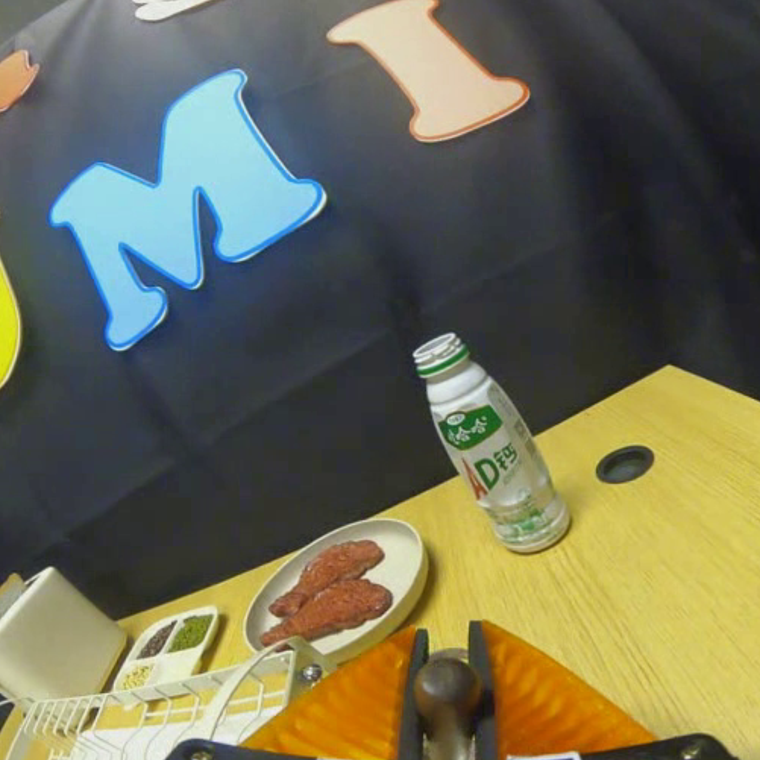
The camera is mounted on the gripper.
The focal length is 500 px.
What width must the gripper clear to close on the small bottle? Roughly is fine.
About 57 mm, judging by the image.

